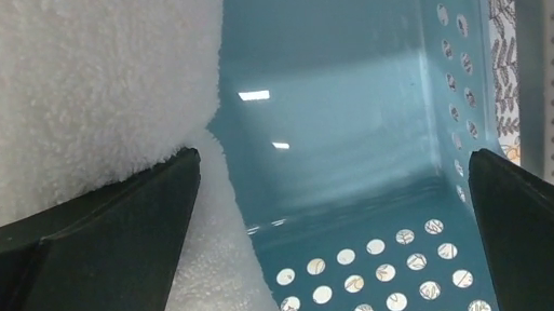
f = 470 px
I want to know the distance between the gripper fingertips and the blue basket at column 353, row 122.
About 7.0 cm.

